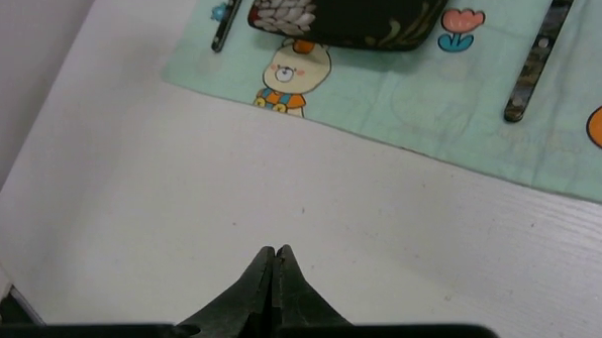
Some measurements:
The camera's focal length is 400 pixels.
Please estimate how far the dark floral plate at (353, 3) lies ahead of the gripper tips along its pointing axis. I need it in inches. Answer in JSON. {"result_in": 11.4}
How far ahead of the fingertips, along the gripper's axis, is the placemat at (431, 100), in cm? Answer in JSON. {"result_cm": 17.7}
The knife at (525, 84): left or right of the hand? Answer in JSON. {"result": "right"}
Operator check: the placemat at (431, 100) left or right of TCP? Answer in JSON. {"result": "right"}
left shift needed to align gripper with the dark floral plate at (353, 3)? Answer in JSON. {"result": false}
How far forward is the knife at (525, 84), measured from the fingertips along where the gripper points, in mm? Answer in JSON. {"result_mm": 155}
